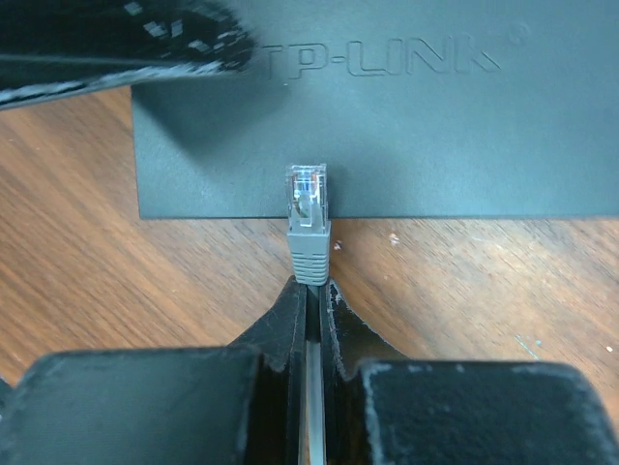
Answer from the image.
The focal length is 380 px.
What is the distance between the surface at (156, 201) and the surface at (326, 119), measured point to point? (Unit: inches) Leave out the unit.
=> 2.5
What is the distance between the surface at (272, 148) and the surface at (567, 358), measured point to point? (Unit: inches) Leave out the unit.
=> 5.3
What is the distance between the surface at (254, 223) and the surface at (475, 22), measured point to point? (Unit: inches) Leave out the unit.
=> 4.0
Given the surface at (326, 119) and the surface at (254, 223), return the one farther from the camera.
=> surface at (254, 223)
Tell me how far into the scene the surface at (311, 331) sits, measured from the camera. (Unit: inches) Leave out the unit.
=> 4.6
What's the depth to the surface at (156, 201)? (Unit: inches) Leave out the unit.
=> 5.1
